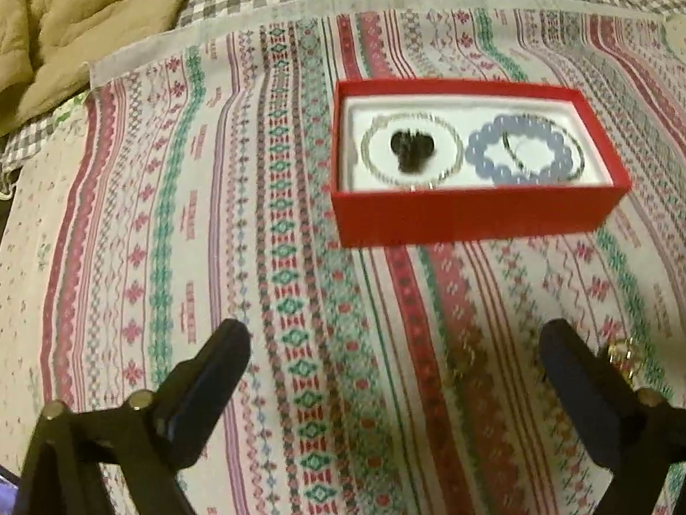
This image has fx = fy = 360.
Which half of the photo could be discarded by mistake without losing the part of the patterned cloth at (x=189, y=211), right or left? right
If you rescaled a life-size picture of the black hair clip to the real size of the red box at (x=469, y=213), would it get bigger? yes
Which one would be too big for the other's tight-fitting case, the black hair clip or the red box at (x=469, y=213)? the red box
